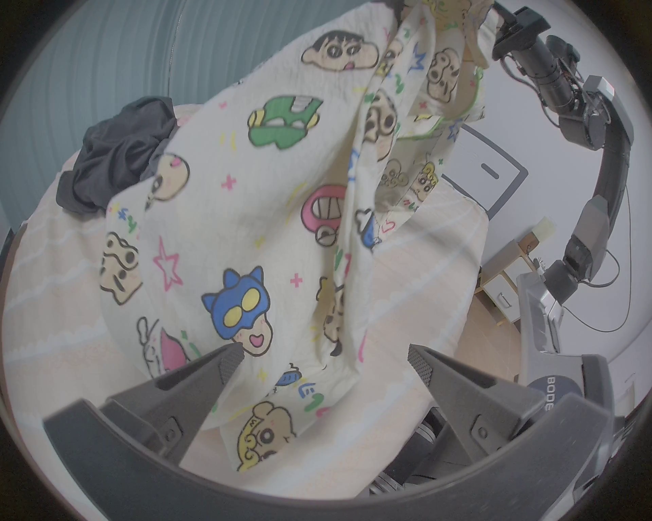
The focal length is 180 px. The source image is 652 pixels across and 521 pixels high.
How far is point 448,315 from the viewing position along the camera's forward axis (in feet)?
0.686

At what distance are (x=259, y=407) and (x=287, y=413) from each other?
0.019 meters

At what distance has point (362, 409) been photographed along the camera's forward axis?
0.366ft

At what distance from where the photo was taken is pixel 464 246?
0.390 meters

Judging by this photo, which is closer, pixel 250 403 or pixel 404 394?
pixel 250 403

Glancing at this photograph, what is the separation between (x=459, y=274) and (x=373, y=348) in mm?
261

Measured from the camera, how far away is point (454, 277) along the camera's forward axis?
274 mm

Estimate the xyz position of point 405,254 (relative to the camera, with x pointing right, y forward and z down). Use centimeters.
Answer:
(12.8, 26.3, -0.9)

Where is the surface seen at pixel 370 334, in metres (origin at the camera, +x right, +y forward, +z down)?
(0.044, 0.158, 0.072)

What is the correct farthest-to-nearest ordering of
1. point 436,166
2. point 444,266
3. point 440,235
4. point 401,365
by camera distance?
point 440,235 > point 444,266 > point 436,166 > point 401,365

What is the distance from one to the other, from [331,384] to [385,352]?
0.204ft

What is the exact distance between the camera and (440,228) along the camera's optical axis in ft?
1.302

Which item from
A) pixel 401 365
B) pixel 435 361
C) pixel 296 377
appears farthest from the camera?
pixel 401 365

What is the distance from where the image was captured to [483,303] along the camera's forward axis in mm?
992

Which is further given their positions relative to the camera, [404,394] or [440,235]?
[440,235]

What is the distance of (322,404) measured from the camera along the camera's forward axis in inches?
4.23

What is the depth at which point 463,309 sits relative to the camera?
0.232m

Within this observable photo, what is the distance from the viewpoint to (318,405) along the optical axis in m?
0.107

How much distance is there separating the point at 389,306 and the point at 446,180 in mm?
1400

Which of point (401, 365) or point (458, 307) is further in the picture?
point (458, 307)

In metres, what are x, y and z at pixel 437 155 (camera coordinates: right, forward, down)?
(0.138, 0.171, -0.128)

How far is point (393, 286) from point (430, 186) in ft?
0.453

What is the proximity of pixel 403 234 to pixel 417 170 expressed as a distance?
131 mm
